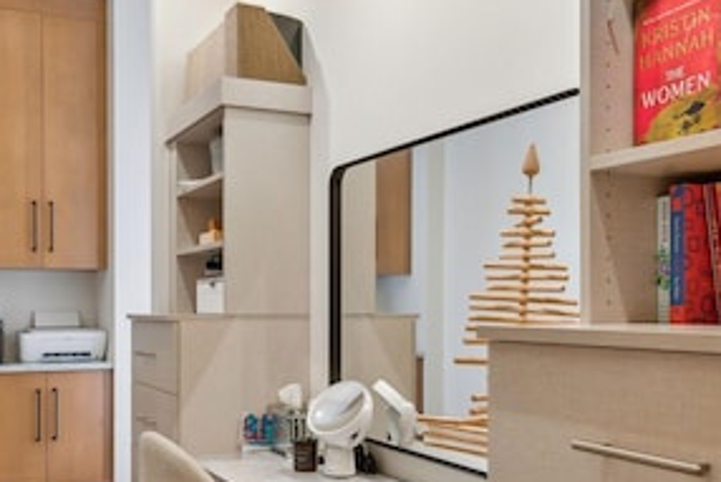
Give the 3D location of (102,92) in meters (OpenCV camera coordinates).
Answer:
(-1.40, -0.79, 4.48)

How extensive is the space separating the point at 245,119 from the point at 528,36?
120 cm

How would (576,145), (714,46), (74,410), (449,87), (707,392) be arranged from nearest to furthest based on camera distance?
(707,392)
(714,46)
(576,145)
(449,87)
(74,410)

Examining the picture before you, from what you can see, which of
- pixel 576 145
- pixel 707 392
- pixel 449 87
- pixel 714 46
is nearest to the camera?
pixel 707 392

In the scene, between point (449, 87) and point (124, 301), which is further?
point (124, 301)

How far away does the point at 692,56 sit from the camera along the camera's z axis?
1.26m

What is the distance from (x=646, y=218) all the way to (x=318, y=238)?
1.64 metres

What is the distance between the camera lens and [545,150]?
190cm

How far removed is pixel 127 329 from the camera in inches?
164

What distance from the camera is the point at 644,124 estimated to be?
1.34 m

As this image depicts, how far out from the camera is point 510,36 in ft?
6.71

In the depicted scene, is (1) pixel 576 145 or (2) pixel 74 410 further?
(2) pixel 74 410

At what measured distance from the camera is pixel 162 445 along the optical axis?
1577mm

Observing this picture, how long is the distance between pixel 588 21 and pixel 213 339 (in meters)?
1.83

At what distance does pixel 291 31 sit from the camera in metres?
3.05

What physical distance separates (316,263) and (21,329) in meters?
2.39

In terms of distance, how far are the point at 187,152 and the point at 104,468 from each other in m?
1.80

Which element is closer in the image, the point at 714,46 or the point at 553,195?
the point at 714,46

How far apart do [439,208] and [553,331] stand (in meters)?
1.14

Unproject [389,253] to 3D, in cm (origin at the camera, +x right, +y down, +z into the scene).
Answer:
(8, 4, 248)

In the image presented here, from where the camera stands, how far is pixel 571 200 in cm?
182

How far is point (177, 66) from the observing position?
3.50 m

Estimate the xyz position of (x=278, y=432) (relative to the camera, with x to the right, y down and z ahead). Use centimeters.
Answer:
(-29, 67, 283)
